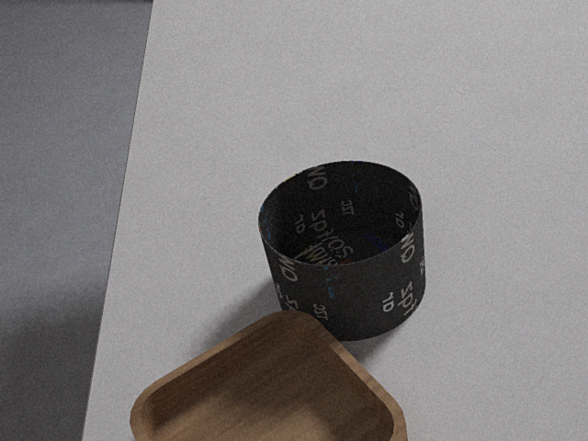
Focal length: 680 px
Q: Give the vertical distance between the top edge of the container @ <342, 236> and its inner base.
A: 0.063 metres
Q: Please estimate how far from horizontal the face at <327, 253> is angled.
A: 0 deg
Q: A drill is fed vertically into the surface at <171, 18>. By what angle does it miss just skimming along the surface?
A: 90 deg
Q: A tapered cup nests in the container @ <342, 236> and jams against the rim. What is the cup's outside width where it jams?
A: 0.098 metres
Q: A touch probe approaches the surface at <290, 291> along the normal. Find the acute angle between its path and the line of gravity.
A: 89 deg
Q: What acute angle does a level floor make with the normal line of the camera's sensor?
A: 39 deg
